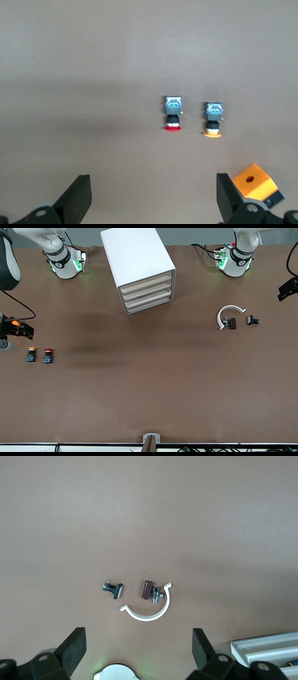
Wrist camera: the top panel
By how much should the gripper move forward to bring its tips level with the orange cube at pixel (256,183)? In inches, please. approximately 11.4 inches
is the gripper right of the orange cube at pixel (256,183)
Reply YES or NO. NO
